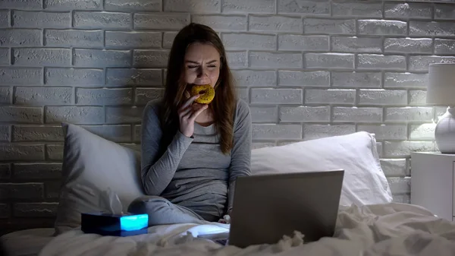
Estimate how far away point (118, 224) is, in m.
1.770
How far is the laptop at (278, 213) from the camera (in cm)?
151.4
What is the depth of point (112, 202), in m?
2.332
